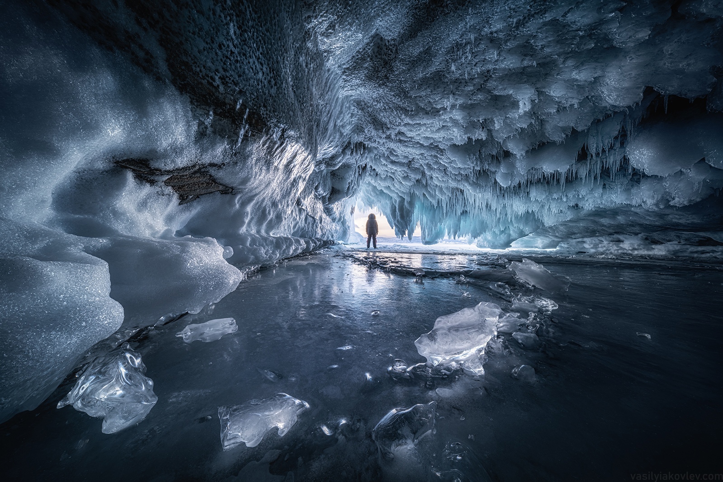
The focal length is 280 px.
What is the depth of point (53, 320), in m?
0.926
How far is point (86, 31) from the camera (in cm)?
125.6
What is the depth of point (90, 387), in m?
0.944
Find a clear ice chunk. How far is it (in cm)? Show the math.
Location: (114, 390)
Edges: (58, 408), (147, 376)
Apparent span = sqrt((147 - 58)^2 + (408 - 376)^2) = 95 px
Physical span ≈ 32.0 cm
Depth = focal length * physical span / apparent span = 280 * 32.0 / 95 = 94.3 cm
